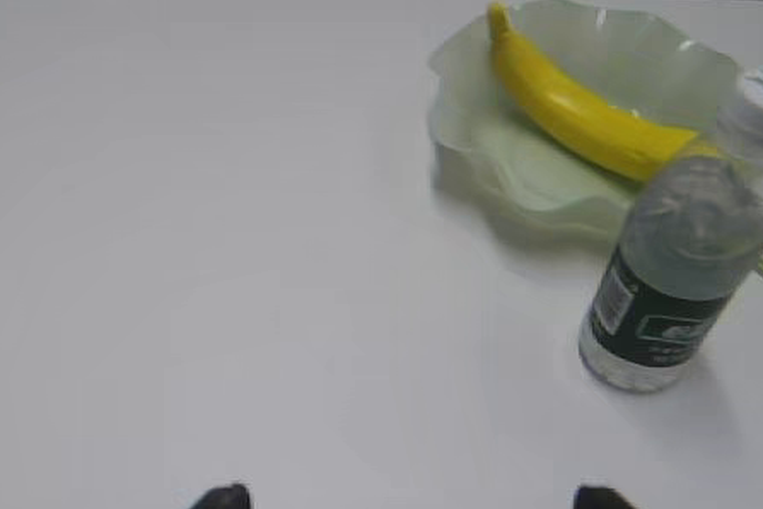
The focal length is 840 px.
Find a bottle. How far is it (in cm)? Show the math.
Pixel: (698, 231)
Edge pixels: (641, 191), (754, 266)
Apparent span = √((754 - 641)² + (266 - 191)²) = 136 px
Real span ≈ 5.7 cm
Distance = focal length × real span / apparent span = 840 × 5.7 / 136 = 35.2 cm
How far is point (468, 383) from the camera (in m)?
0.429
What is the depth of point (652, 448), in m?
0.412
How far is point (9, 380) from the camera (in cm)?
40.8
